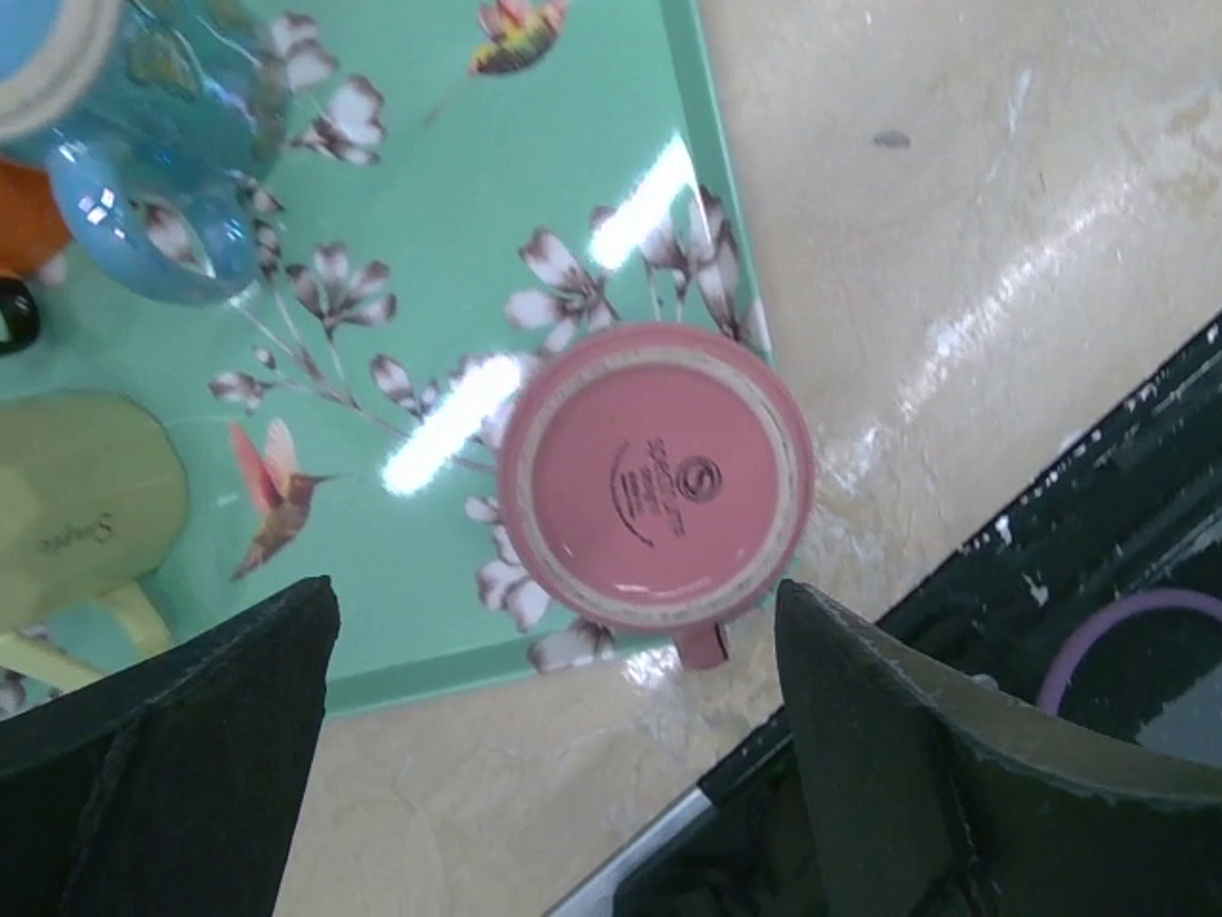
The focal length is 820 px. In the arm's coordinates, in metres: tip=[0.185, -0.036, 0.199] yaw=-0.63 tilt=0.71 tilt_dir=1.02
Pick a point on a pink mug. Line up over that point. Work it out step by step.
Pink mug: at (655, 476)
Where the gripper would land: (583, 521)
Error right in the image ≈ 0.018 m
Error up in the image ≈ 0.012 m
Image right, in the arm's axes = (cos(yaw), sin(yaw)) = (cos(-0.63), sin(-0.63)) = (0.808, -0.589)
Image up, in the arm's axes = (-sin(yaw), cos(yaw)) = (0.589, 0.808)
Move = error right · image right + error up · image up = 0.018 · (0.808, -0.589) + 0.012 · (0.589, 0.808) = (0.022, -0.001) m
Target = tip + move = (0.185, -0.036) + (0.022, -0.001) = (0.207, -0.037) m
Length of the move = √(0.022² + (-0.001)²) = 0.022 m
Lined up before moving (within 0.02 m)? 0.022 ≥ 0.02, so no
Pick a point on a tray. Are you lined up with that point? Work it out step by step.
Tray: at (499, 211)
Where the gripper would land: (583, 521)
Error right in the image ≈ -0.042 m
Error up in the image ≈ 0.099 m
Image right, in the arm's axes = (cos(yaw), sin(yaw)) = (cos(-0.63), sin(-0.63)) = (0.808, -0.589)
Image up, in the arm's axes = (-sin(yaw), cos(yaw)) = (0.589, 0.808)
Move = error right · image right + error up · image up = -0.042 · (0.808, -0.589) + 0.099 · (0.589, 0.808) = (0.024, 0.105) m
Target = tip + move = (0.185, -0.036) + (0.024, 0.105) = (0.209, 0.069) m
Length of the move = √(0.024² + 0.105²) = 0.108 m
Lined up (within 0.02 m)? 0.108 ≥ 0.02, so no
